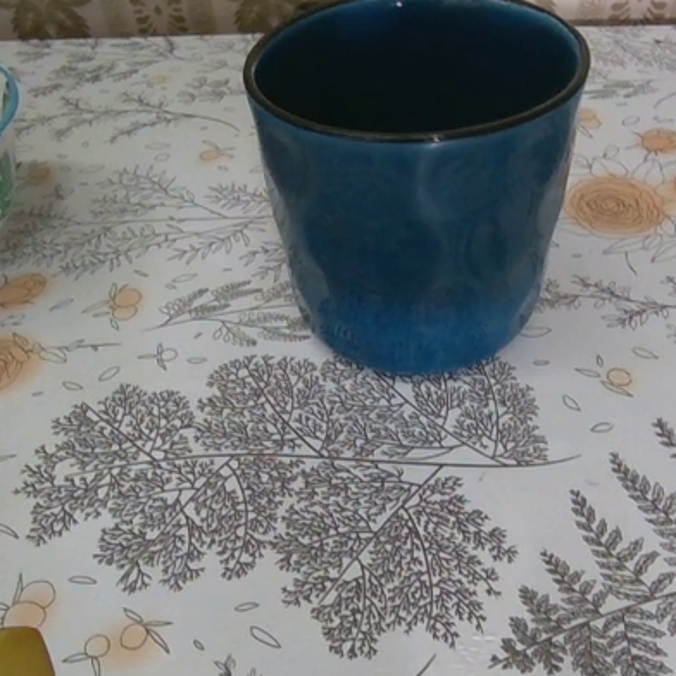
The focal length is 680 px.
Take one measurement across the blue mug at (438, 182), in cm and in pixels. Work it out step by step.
Physical size ≈ 8.0 cm
Edges: (261, 147), (558, 207)
Apparent size = sqrt((558 - 261)^2 + (207 - 147)^2) = 303 px
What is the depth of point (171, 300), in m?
0.246
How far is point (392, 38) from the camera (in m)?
0.204
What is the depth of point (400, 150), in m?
0.149
